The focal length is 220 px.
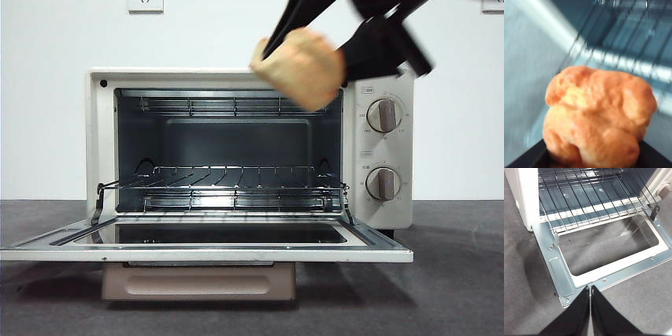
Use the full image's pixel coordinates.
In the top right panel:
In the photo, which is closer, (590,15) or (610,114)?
(610,114)

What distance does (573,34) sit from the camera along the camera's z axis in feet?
1.122

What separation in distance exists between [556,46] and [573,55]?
0.383ft

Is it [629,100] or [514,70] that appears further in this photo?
[514,70]

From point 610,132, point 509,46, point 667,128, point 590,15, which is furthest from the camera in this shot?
point 509,46

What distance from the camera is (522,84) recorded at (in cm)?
49.9

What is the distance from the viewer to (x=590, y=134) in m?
0.083

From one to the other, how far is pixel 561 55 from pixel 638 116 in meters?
0.403

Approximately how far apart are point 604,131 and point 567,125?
0.014 m

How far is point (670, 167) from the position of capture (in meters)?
0.083

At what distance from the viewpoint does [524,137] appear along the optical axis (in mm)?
416

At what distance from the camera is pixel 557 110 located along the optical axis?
9.4 cm

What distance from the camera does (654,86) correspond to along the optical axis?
0.320 metres

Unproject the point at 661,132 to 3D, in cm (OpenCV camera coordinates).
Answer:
(9.6, 6.3, 28.8)

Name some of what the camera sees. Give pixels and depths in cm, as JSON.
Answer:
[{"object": "bread", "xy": [599, 121], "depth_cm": 8.8}]

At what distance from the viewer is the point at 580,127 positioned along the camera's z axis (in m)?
0.084

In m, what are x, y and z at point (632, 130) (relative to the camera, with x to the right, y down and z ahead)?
(0.018, 0.019, 0.089)

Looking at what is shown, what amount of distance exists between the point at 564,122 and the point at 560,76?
0.023m
